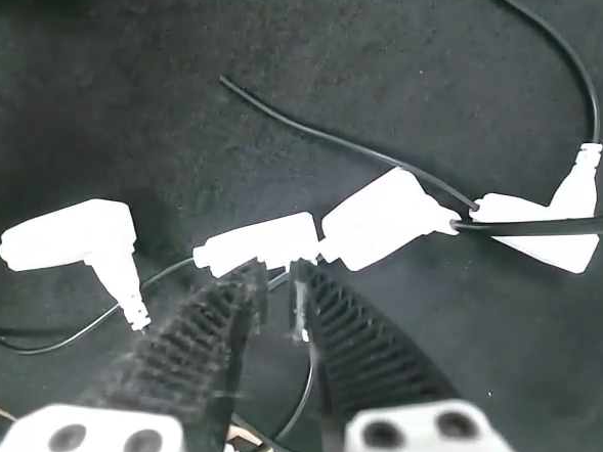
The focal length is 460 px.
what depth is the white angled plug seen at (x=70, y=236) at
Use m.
0.197 m
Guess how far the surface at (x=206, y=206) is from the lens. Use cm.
22.5 cm
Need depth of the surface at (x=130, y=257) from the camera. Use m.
0.215 m
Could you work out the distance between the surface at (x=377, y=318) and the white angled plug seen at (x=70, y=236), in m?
0.146 m
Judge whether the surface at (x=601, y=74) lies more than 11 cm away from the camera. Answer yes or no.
Yes
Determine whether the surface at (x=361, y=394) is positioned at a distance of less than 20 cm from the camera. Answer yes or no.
Yes
